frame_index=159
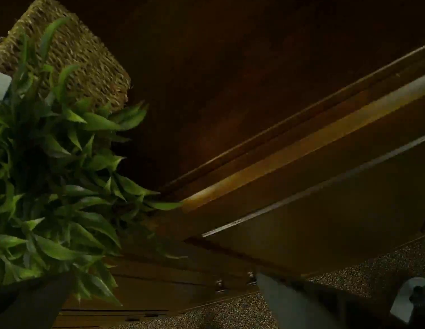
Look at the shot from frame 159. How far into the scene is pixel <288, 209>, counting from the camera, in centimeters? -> Around 27.2 cm.
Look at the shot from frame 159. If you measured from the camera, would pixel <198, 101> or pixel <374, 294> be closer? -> Pixel <198, 101>.
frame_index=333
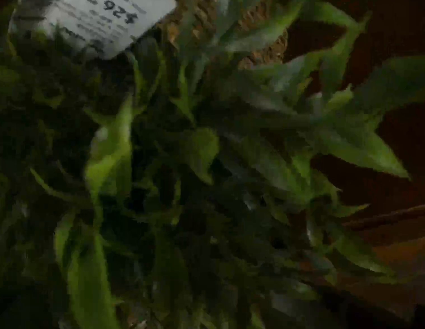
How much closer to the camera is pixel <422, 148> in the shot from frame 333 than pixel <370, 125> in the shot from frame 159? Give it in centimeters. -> 3.3 cm.
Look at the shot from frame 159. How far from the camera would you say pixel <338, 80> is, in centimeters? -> Around 18.1 cm.
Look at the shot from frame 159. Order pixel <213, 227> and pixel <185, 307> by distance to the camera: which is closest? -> Pixel <213, 227>.
